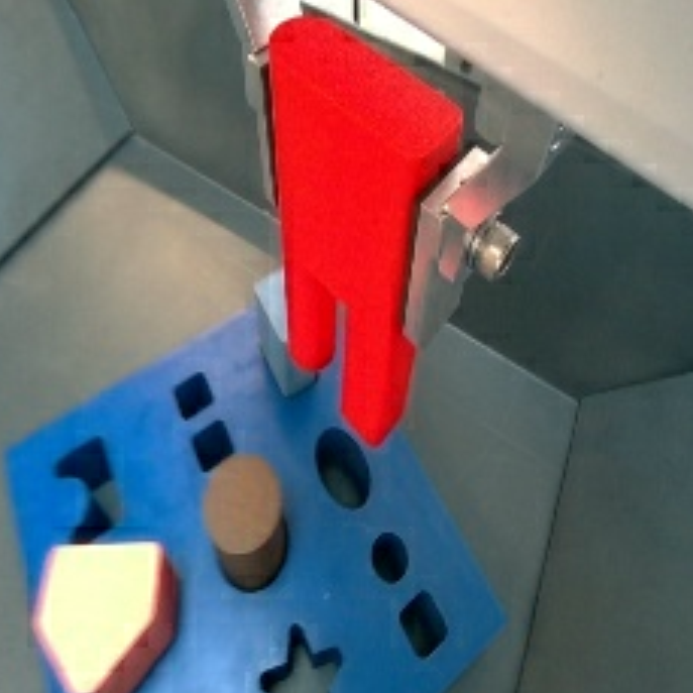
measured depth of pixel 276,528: 10 in
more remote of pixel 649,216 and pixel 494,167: pixel 649,216
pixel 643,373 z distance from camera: 14 in
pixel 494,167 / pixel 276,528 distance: 7 in
